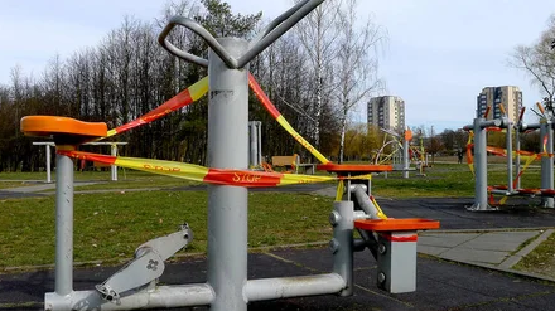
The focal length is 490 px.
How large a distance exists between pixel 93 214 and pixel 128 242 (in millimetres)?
3073

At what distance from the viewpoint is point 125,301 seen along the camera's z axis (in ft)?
7.07

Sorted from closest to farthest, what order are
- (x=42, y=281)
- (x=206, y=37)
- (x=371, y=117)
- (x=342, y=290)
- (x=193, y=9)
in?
(x=206, y=37), (x=342, y=290), (x=42, y=281), (x=193, y=9), (x=371, y=117)

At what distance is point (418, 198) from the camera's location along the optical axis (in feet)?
39.5

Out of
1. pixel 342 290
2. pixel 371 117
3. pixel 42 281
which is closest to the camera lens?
pixel 342 290

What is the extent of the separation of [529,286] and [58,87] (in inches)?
1634

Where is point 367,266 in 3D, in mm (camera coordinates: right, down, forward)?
(780, 963, 4301)

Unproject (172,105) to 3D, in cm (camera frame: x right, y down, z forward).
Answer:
(-55, -26, 258)

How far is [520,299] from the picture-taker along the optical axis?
3.33 metres

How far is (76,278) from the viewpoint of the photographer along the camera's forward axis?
3.83 meters

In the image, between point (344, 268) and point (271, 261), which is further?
point (271, 261)

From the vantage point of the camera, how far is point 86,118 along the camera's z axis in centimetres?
3729

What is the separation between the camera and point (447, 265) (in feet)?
14.7

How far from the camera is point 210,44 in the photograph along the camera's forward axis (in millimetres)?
2132

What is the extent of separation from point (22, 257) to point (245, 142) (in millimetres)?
3488

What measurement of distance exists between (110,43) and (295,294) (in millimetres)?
38686

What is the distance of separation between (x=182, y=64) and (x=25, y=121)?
107 ft

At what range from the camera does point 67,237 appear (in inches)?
83.9

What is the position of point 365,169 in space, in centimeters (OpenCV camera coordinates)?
(48, 8, 275)

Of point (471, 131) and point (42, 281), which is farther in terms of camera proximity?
point (471, 131)

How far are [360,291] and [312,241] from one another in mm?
2303

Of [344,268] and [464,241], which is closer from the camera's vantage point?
[344,268]

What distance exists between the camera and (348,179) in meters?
2.81
